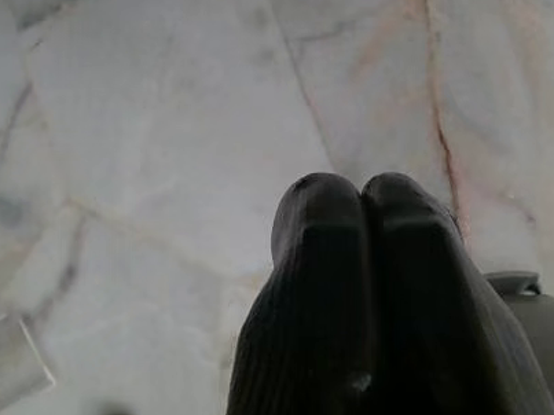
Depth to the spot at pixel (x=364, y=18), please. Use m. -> 0.650
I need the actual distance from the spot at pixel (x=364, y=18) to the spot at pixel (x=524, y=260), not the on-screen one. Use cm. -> 33.9
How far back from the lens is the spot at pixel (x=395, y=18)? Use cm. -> 64.5
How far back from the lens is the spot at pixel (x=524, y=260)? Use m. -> 0.632
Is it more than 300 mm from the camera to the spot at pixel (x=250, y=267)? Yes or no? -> Yes
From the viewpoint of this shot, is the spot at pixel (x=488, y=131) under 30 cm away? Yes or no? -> No
